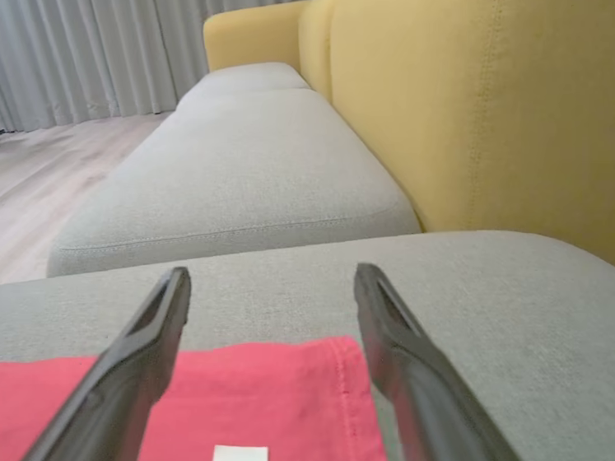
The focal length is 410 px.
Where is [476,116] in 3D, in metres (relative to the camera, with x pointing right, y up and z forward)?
(0.193, 0.131, 0.494)

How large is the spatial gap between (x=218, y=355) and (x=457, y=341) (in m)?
0.157

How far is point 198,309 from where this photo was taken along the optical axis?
1.044ft

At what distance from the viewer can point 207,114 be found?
1.093 metres

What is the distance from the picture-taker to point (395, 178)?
28.53 inches

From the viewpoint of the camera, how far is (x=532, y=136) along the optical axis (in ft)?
1.589

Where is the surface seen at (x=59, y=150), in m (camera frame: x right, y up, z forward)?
(-1.657, 0.541, 2.572)

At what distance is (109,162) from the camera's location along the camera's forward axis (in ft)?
7.053

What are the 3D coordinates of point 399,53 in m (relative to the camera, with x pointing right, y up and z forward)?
(0.146, 0.285, 0.679)

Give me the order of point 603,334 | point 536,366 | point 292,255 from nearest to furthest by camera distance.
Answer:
point 536,366
point 603,334
point 292,255

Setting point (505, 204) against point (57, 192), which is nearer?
point (505, 204)

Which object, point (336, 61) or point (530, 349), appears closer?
point (530, 349)

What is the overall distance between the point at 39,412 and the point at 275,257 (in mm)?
246

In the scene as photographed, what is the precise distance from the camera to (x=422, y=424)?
0.238 ft

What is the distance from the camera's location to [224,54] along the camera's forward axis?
2.550 meters

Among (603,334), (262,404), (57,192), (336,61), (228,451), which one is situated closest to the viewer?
(228,451)

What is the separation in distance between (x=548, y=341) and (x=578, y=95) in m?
0.314

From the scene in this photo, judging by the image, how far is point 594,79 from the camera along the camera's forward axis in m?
0.457

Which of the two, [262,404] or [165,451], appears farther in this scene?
[262,404]

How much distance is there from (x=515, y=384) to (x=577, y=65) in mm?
370

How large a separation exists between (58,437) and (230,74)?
2.199 metres

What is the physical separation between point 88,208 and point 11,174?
6.676 ft

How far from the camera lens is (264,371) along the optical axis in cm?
22.8
